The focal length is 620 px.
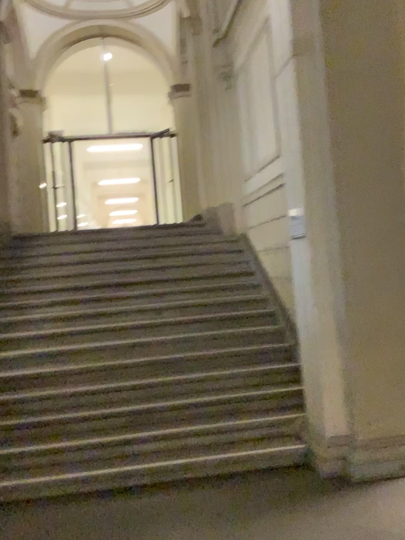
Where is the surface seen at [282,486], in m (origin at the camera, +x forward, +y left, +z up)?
(4.42, -0.55, -1.49)

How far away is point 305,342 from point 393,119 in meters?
1.81

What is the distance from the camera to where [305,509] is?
3.98 m

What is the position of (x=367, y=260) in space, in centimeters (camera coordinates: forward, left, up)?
(451, -120, 7)

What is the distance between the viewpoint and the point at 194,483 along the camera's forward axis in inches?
182

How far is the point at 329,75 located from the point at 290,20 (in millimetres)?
571

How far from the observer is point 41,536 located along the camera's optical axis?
12.9 feet

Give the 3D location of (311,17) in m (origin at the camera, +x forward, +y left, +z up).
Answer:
(4.56, -0.82, 1.90)

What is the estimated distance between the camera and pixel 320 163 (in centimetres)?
453

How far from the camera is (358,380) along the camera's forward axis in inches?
178

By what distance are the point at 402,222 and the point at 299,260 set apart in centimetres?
81

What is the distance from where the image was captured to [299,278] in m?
4.79

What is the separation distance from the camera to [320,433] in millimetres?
4662

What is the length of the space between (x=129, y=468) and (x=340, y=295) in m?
2.01

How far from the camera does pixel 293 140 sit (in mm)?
4628

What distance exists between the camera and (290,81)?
4621 mm
